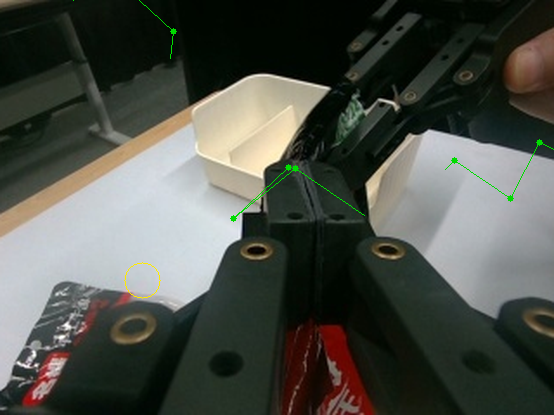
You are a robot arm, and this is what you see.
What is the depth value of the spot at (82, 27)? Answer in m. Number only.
2.05

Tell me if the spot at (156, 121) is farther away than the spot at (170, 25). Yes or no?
no

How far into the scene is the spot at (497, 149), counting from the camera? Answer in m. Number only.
0.49

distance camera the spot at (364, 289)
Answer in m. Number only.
0.07

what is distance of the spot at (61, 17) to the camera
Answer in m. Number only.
1.49

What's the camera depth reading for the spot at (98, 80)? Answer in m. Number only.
2.24

